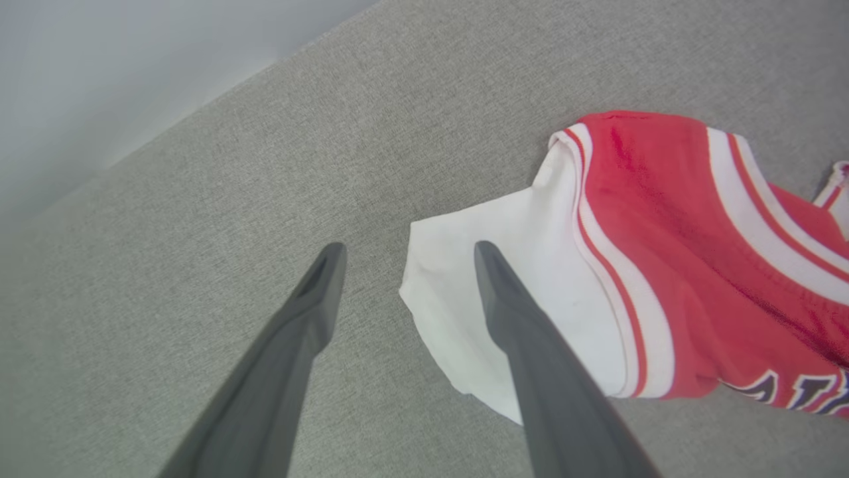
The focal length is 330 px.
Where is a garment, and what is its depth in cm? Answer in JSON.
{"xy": [714, 256], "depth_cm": 15.0}
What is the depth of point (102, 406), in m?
0.182
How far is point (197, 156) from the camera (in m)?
0.203
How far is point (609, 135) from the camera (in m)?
0.166
